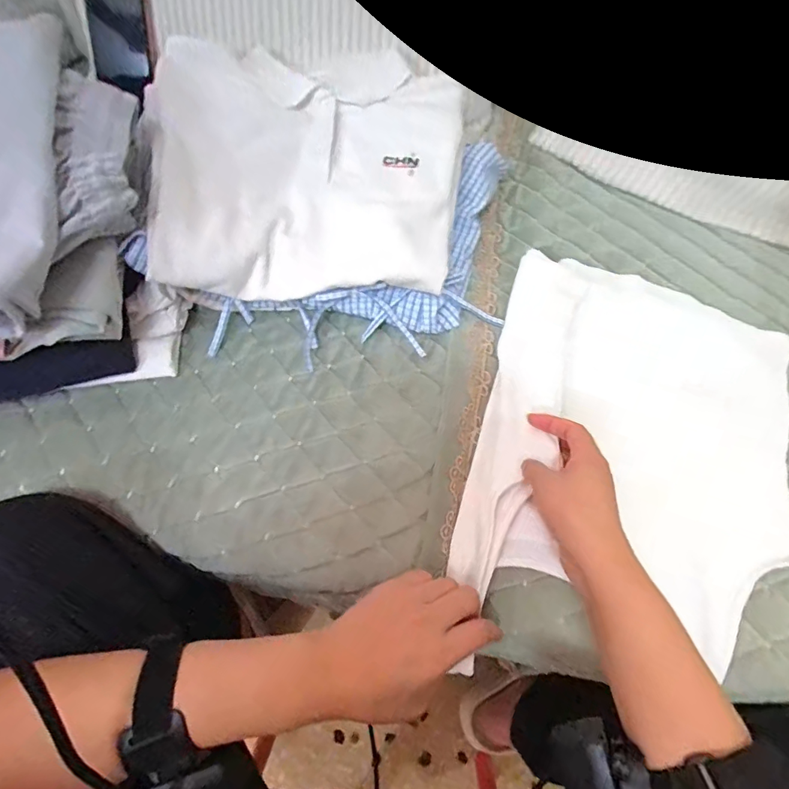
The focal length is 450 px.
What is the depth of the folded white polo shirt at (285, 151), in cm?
48.6
